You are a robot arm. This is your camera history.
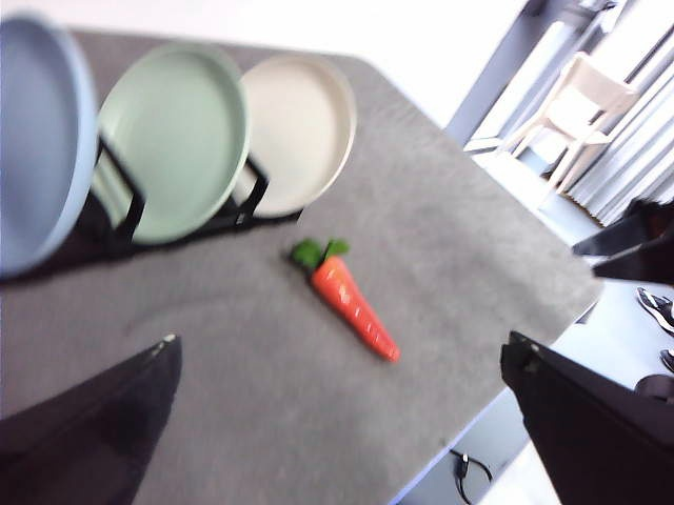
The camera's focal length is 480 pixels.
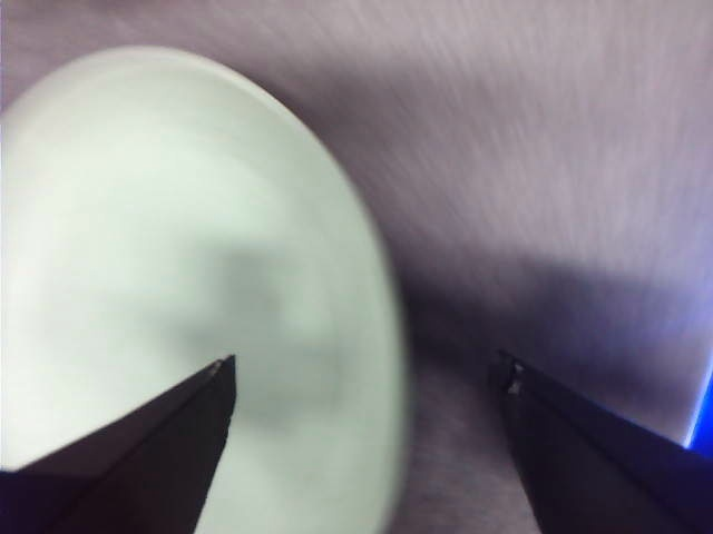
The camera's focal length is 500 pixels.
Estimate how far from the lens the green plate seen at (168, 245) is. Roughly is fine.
184mm
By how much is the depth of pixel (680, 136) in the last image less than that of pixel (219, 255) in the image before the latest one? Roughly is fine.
416mm
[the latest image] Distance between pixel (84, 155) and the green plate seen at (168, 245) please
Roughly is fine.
54mm
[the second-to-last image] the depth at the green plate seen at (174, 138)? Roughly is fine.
505mm
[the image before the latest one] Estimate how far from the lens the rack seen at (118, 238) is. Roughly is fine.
468mm
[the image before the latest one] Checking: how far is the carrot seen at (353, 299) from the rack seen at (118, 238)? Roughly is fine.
255mm
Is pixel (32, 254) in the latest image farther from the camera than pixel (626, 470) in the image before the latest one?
yes
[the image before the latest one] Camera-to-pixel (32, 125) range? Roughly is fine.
396mm
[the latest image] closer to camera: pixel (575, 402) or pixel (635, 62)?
pixel (575, 402)
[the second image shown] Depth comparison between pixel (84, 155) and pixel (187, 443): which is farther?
pixel (84, 155)
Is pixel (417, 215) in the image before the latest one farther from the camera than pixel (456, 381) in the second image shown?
yes
